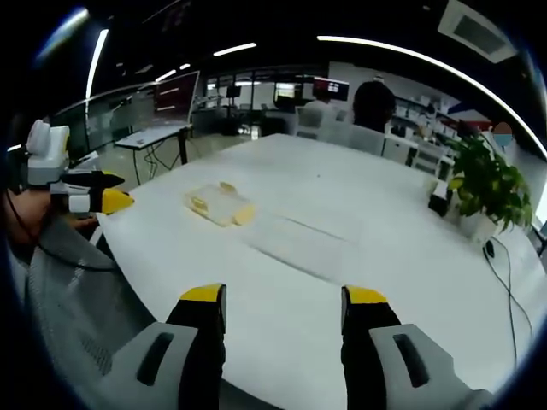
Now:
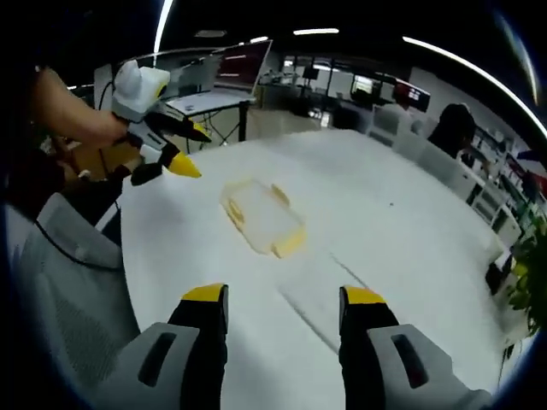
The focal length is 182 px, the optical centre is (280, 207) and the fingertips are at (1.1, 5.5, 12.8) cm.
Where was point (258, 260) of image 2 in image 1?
[224, 231]
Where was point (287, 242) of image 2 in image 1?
[243, 215]
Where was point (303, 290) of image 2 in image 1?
[264, 239]
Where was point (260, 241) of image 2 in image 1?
[222, 219]
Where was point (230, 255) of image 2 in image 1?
[202, 233]
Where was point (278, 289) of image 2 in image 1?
[244, 243]
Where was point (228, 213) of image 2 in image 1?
[192, 208]
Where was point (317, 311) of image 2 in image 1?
[280, 249]
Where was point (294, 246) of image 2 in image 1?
[249, 216]
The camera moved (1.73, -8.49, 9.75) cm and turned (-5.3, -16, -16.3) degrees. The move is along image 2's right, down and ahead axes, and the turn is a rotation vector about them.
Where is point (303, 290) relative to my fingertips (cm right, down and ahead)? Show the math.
Same point in image 1: (264, 239)
Lens distortion: too large to triangulate
Depth ~ 23.3 cm
Right of the camera ~ 3.2 cm
Down from the camera ~ 11.6 cm
Offset = (right, down, depth) - fingertips = (3.2, 11.6, 23.3) - (1.1, 5.5, 12.8) = (2.1, 6.1, 10.5) cm
Between the fingers? no
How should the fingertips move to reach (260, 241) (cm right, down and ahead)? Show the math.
Same point in image 1: (222, 219)
Lens distortion: small
With the camera's turn undone = (222, 219) rotated by (5.3, 16, 16.3) degrees = (275, 193)
Disparity in y = 193 - 241 = -48 px
Pixels from centre = 193 - 207 = -14 px
Depth = (focal length * move down - pixels from centre * move ahead) / disparity = (182 * (-8.49) - (-14) * 9.75) / (-48) = (-1545.18 - (-136.5)) / (-48) = -1408.68 / (-48) = 29.3 cm
Right of the camera ~ -3.4 cm
Down from the camera ~ 5.6 cm
Offset = (right, down, depth) - fingertips = (-3.4, 5.6, 29.3) - (1.1, 5.5, 12.8) = (-4.5, 0.1, 16.5) cm
Between the fingers? no
